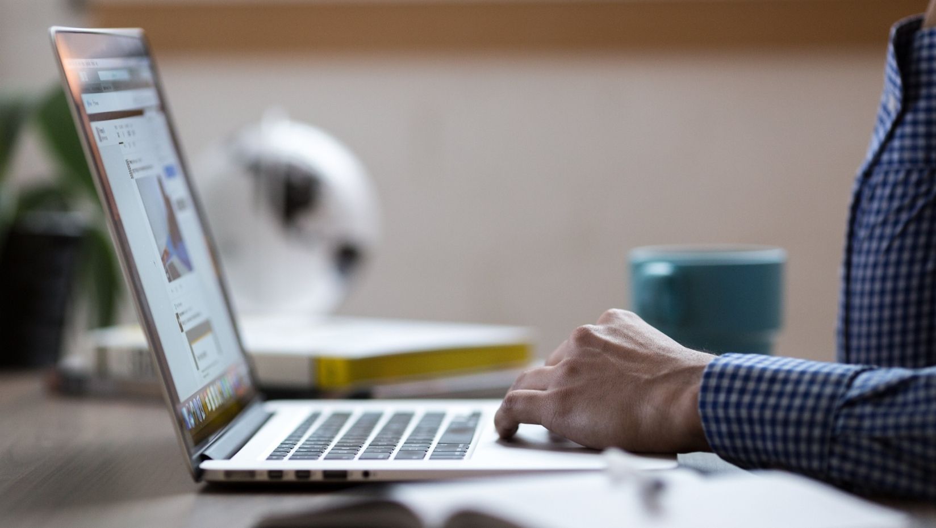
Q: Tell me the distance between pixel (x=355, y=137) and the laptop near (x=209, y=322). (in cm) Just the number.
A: 83.6
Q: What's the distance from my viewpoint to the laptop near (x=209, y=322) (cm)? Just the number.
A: 75.3
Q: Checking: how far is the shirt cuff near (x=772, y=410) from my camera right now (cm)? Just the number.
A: 62.5
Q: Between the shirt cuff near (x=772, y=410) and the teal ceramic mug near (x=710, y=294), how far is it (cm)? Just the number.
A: 19.7
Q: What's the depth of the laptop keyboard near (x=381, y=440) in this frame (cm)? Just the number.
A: 69.5
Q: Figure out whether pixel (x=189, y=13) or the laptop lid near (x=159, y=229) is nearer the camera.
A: laptop lid near (x=159, y=229)
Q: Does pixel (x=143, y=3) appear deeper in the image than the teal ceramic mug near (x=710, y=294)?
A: yep
